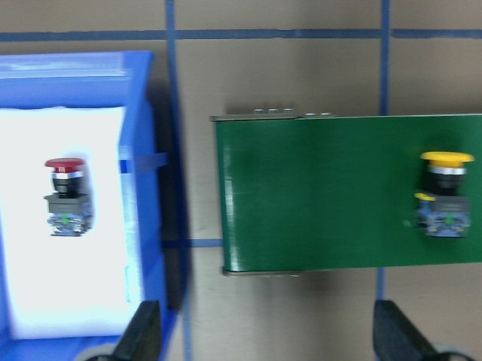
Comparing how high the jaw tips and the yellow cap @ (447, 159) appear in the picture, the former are lower.
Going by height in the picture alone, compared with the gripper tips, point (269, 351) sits lower.
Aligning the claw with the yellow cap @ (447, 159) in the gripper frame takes 18.1 cm right and 5.9 cm up.
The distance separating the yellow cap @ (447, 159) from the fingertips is 26.2 cm.
